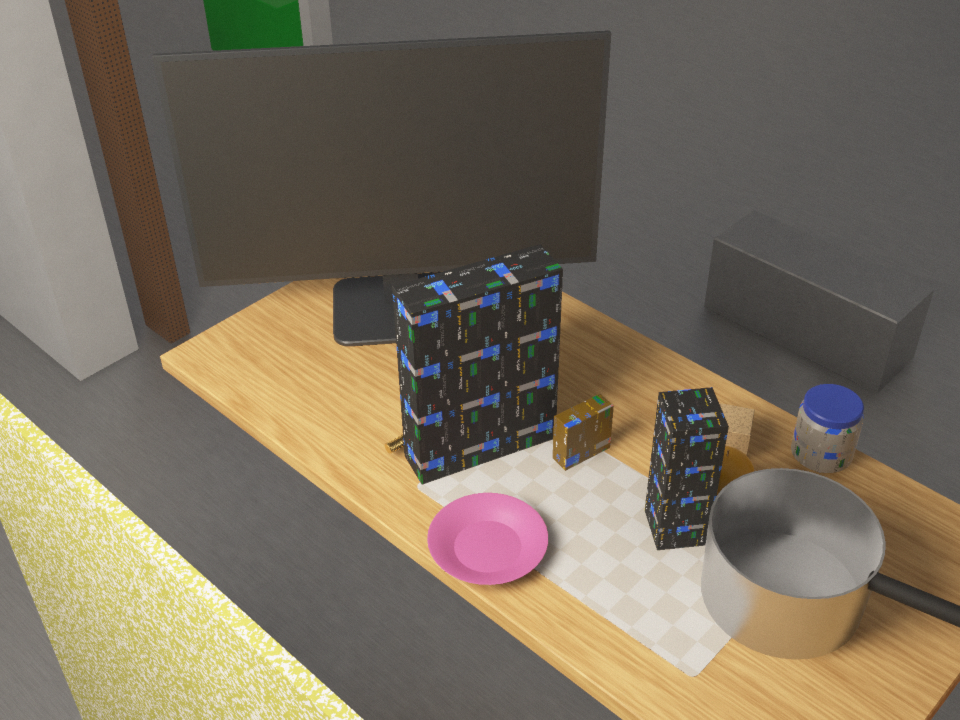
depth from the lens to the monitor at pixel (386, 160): 168 centimetres.
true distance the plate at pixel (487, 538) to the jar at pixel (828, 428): 47 centimetres.
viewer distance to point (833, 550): 146 centimetres.
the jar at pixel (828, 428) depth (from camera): 153 centimetres.
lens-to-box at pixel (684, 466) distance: 138 centimetres.
